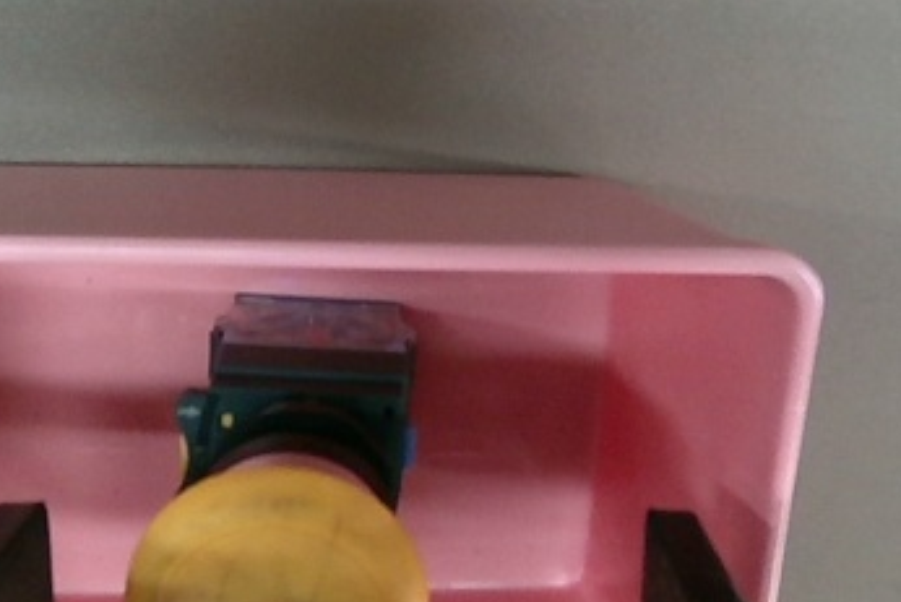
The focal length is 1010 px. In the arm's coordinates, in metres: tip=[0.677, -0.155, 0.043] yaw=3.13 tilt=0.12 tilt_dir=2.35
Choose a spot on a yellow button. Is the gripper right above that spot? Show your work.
Yellow button: pixel (274, 582)
Going straight down, the gripper lands at: (356, 535)
Gap right in the image ≈ -0.011 m
Gap up in the image ≈ 0.017 m, ignoring height (the point only appears below the landing spot because of the viewpoint)
Image right, in the arm's axes = (cos(yaw), sin(yaw)) = (cos(3.13), sin(3.13)) = (-1.000, 0.012)
Image up, in the arm's axes = (-sin(yaw), cos(yaw)) = (-0.012, -1.000)
Move = gap right · image right + gap up · image up = -0.011 · (-1.000, 0.012) + 0.017 · (-0.012, -1.000) = (0.011, -0.017) m
Target = tip + move = (0.677, -0.155) + (0.011, -0.017) = (0.688, -0.172) m
Length of the move = √(0.011² + (-0.017)²) = 0.02025 m
Lined up (within 0.02 m)? 0.02025 ≥ 0.02, so no
